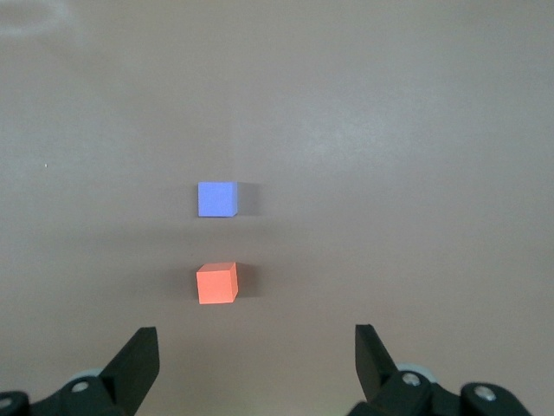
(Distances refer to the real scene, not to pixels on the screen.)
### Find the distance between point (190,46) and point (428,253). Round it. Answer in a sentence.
The actual distance between point (190,46) and point (428,253) is close to 60cm.

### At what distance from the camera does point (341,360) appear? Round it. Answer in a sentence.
From where the picture was taken, point (341,360) is about 67cm away.

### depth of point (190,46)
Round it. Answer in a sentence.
The range from the camera to point (190,46) is 62cm.

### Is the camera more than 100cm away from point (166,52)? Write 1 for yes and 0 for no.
0

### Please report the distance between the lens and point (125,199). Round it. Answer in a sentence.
Relative to the camera, point (125,199) sits at a depth of 66cm.

